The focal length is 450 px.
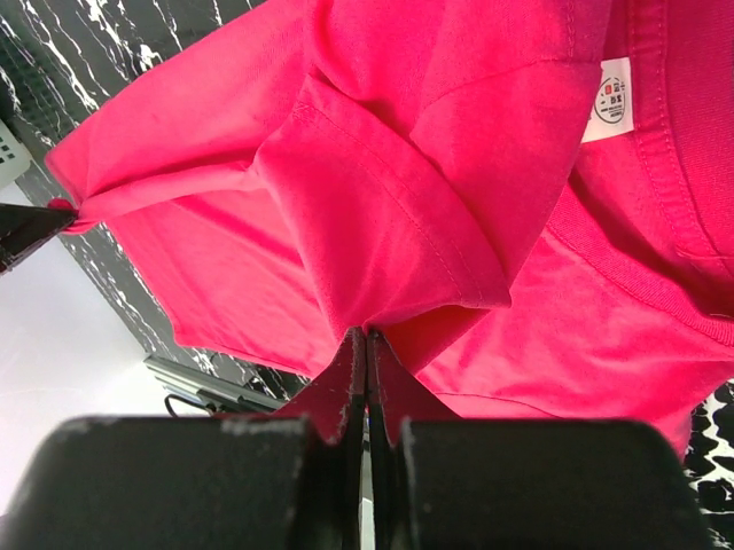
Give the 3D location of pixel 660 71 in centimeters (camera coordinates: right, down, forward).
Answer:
(9.8, -7.1, 15.0)

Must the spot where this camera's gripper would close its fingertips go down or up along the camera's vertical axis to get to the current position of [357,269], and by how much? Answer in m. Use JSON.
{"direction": "up", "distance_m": 0.023}

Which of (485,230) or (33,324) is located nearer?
(485,230)

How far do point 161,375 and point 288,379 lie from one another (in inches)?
18.94

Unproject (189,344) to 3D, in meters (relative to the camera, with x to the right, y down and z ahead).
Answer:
(-0.246, 0.087, 0.607)

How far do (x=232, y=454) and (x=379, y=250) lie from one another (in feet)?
0.496

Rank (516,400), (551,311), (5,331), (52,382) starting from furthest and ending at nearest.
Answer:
(52,382) > (5,331) > (516,400) > (551,311)

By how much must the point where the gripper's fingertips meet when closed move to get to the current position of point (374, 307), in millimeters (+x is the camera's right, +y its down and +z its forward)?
(3, -9, 18)

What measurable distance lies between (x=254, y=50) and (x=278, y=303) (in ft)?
0.745

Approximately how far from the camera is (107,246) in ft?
1.994

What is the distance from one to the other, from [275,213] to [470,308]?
20.8cm

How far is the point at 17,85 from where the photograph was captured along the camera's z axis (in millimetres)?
466

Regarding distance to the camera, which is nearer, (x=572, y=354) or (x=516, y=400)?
(x=572, y=354)

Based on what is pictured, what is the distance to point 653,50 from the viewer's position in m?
0.150

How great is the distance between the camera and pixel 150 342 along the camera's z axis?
772 millimetres

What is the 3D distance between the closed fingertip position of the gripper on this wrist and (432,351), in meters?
0.028

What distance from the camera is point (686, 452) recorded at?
247mm

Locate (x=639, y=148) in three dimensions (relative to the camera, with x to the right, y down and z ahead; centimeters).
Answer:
(9.9, -4.9, 16.4)

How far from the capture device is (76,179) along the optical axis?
1.570 ft

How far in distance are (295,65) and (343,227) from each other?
3.99 inches

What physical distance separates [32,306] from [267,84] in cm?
73.8

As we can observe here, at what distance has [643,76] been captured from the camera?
154 millimetres

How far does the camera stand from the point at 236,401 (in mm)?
678

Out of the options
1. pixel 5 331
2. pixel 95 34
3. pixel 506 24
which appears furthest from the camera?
pixel 5 331

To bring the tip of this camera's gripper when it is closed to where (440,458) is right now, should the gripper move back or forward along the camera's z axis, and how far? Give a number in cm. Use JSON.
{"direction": "back", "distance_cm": 11.7}

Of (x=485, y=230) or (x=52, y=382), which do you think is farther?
(x=52, y=382)

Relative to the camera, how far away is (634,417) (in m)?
0.238
